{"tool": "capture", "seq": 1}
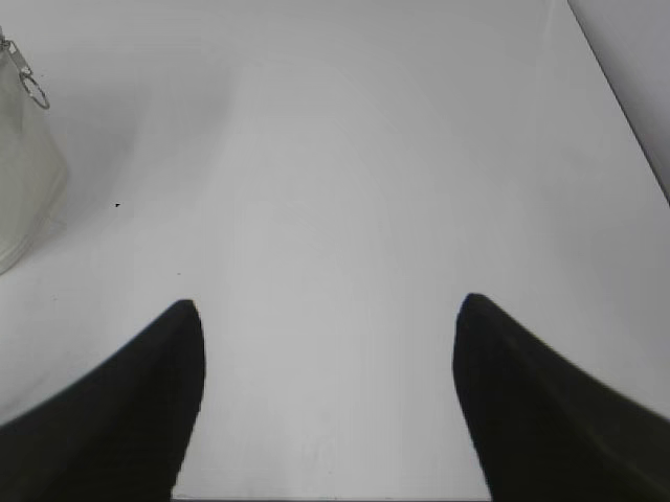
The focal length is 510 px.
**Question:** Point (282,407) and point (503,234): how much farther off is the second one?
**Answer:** 8.1cm

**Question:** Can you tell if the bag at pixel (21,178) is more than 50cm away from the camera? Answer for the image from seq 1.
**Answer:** no

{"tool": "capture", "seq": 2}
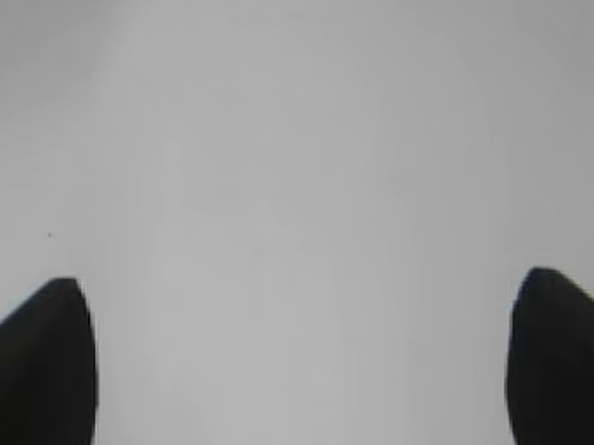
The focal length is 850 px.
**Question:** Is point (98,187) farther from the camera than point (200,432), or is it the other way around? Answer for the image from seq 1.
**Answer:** point (98,187)

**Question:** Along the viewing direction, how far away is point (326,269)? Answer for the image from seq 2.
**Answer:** 36.2cm

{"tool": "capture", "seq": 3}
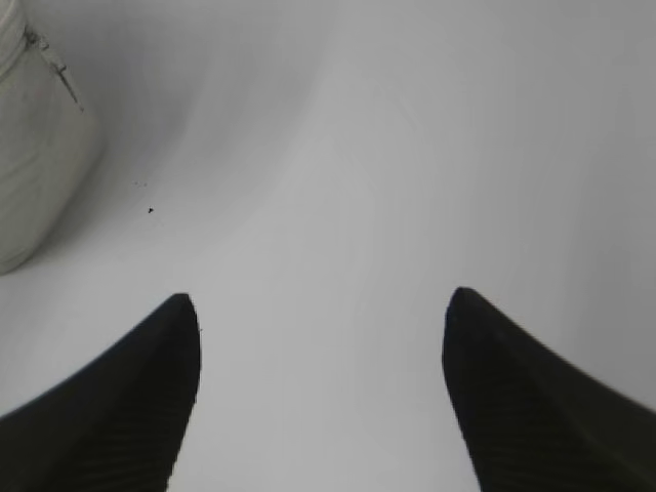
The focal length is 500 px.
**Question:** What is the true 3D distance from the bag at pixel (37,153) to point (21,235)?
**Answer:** 6.2cm

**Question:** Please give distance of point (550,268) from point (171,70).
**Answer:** 31.0cm

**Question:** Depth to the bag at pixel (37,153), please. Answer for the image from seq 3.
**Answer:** 26.8cm

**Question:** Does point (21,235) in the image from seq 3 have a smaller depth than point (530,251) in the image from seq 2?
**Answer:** yes

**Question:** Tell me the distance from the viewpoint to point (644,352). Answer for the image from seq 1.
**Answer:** 34.5cm

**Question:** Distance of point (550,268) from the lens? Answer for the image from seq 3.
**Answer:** 36.7cm

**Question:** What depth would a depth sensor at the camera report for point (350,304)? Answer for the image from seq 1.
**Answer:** 35.6cm

